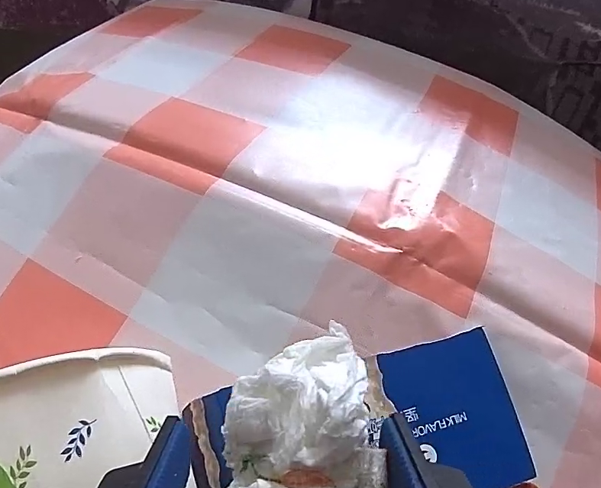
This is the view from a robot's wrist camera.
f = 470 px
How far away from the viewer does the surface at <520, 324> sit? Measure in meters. 0.168
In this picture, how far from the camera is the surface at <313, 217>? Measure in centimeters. 18.8
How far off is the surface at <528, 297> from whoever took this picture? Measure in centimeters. 17.6
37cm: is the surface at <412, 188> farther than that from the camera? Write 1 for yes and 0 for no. 0
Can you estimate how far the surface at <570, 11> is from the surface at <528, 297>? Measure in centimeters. 21.9
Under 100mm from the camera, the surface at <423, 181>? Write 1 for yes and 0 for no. 0
